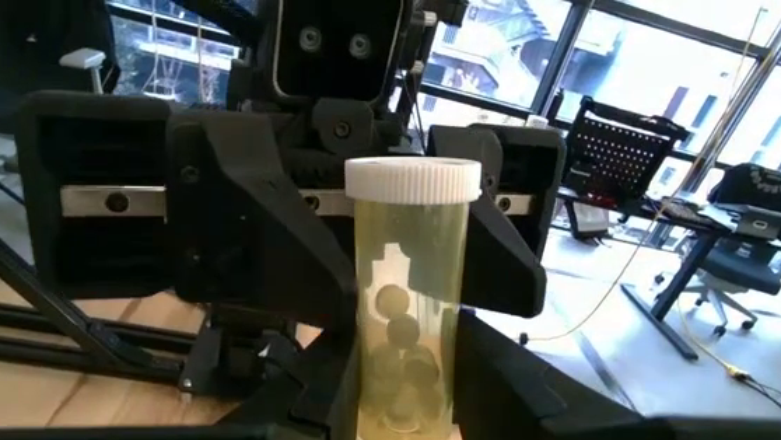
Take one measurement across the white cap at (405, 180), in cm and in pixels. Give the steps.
True size ~ 2.6 cm
Opposite edges: (346, 180), (480, 180)
Size in pixels = 480 - 346 = 134 px
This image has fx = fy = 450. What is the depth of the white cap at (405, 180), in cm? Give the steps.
Depth = focal length * true size / size in pixels = 450 * 2.6 / 134 = 8.7 cm
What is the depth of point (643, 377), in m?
2.342
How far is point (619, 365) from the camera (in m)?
2.395
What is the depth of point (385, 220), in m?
0.087
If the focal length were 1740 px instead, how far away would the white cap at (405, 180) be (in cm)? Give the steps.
Depth = focal length * true size / size in pixels = 1740 * 2.6 / 134 = 33.8 cm
